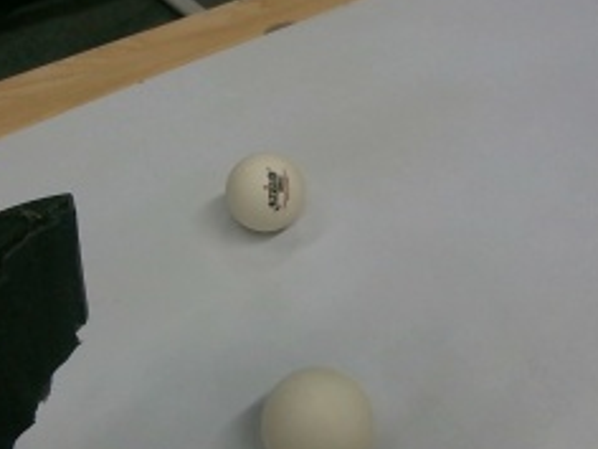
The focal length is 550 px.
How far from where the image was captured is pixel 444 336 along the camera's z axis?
25.1 centimetres

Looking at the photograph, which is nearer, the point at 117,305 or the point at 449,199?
the point at 117,305

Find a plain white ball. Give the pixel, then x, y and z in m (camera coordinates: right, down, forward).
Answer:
(315, 427), at (0.006, 0.067, 0.186)

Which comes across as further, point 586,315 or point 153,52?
point 153,52

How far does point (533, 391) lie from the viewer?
235 millimetres

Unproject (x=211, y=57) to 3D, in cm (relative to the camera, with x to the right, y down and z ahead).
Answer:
(-6.5, -12.5, 40.7)

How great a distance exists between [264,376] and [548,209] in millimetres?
186

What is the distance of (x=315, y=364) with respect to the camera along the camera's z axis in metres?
0.24

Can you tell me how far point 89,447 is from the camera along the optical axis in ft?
0.70

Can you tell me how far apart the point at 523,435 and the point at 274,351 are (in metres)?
0.11

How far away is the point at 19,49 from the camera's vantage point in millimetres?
1585

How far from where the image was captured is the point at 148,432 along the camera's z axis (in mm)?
218

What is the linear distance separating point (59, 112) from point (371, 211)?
0.787 feet

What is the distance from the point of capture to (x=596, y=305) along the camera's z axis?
0.27m

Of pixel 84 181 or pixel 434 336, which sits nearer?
pixel 434 336

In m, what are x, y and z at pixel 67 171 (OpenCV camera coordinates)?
(-0.134, -0.031, 0.318)

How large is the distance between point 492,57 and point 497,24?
0.186ft

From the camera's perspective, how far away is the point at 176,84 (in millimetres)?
380
